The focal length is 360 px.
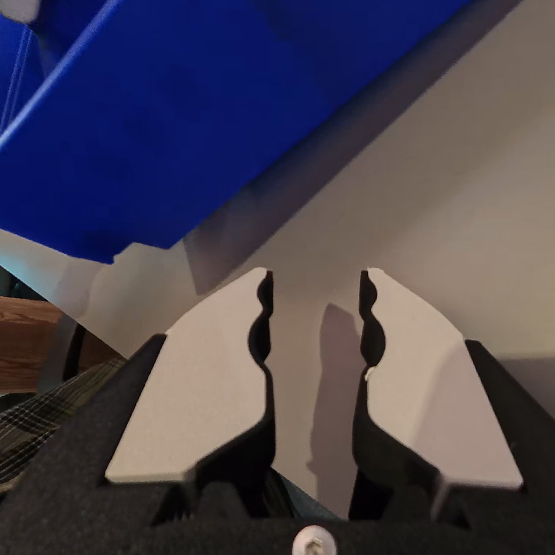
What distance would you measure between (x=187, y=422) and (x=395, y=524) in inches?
1.64

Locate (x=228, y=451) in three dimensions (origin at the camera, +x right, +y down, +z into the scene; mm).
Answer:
(-8, 31, 65)

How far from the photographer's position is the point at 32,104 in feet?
0.448

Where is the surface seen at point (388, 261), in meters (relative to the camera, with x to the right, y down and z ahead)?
(0.056, -0.008, 0.177)

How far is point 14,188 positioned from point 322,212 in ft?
0.459

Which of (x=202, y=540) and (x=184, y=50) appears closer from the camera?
(x=202, y=540)

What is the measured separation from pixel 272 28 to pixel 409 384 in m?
0.135

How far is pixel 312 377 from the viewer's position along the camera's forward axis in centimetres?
19.6

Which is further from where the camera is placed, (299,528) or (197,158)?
(197,158)

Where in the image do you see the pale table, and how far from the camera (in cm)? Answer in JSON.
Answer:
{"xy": [541, 193], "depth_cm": 13.5}

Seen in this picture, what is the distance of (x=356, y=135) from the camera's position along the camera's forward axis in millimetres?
207

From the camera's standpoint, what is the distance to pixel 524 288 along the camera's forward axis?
133 mm

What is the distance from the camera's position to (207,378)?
0.267ft

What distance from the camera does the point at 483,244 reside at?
0.482 ft

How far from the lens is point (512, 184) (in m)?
0.144

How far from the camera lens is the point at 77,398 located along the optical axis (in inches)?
16.19

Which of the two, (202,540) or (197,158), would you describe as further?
(197,158)

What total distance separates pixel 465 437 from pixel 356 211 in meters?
0.149
